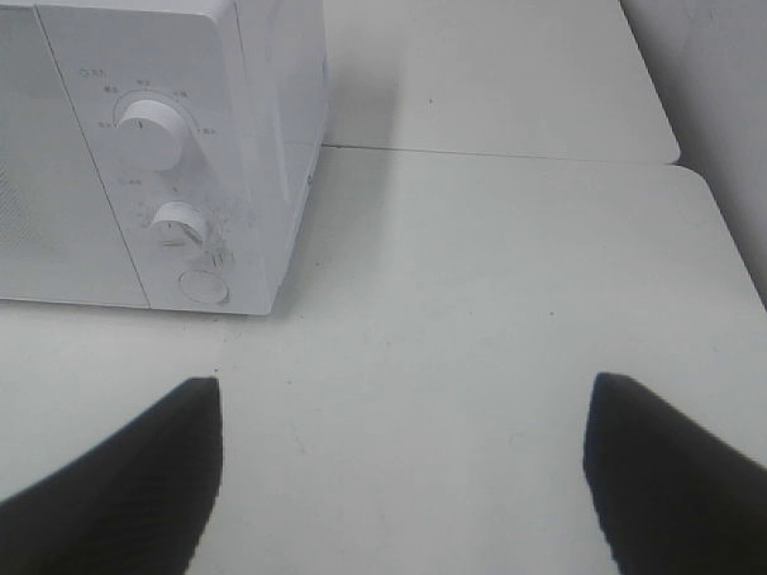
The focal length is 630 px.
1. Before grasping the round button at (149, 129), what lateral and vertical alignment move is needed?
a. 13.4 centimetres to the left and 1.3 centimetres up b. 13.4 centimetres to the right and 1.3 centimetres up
a
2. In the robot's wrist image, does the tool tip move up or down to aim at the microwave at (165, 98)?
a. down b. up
b
